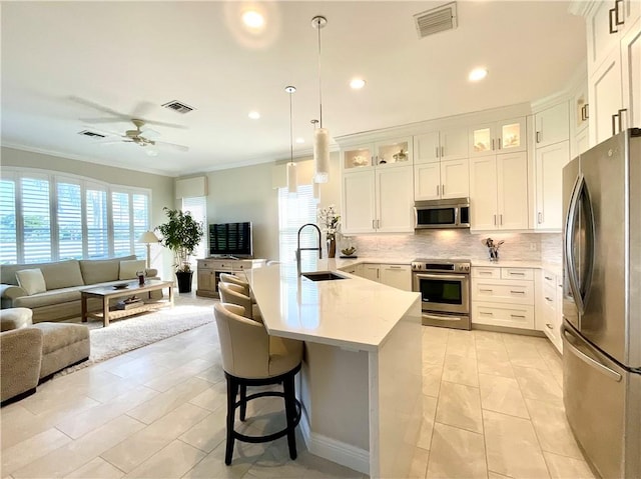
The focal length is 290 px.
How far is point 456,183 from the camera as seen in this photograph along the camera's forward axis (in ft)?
13.5

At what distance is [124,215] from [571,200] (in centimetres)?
762

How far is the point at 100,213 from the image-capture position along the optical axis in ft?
19.8

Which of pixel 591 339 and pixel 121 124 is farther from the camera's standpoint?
pixel 121 124

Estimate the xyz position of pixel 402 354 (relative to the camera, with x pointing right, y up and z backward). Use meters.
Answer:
(0.42, -0.60, -1.48)

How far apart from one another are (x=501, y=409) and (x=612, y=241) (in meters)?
1.50

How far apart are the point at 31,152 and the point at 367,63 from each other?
6049 millimetres

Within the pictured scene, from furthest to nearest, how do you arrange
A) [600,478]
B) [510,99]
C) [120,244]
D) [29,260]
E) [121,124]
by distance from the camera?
1. [120,244]
2. [29,260]
3. [121,124]
4. [510,99]
5. [600,478]

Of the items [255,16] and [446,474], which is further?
[255,16]

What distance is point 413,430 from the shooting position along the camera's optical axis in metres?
1.71

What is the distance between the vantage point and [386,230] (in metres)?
4.62

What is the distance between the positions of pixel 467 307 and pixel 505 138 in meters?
2.39

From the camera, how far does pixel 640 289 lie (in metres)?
1.28

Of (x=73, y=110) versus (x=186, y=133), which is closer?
(x=73, y=110)

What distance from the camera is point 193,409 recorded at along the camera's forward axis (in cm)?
222

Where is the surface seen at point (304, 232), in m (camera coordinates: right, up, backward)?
(-0.32, 0.14, -5.82)

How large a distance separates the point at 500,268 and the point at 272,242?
4.19m

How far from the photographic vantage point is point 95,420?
6.90 feet

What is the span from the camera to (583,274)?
1.63m

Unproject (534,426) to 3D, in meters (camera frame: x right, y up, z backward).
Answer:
(1.49, -1.30, -1.99)

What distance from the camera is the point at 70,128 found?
14.0 feet

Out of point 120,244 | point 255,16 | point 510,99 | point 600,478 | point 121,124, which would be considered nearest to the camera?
point 600,478

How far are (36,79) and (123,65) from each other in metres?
1.07
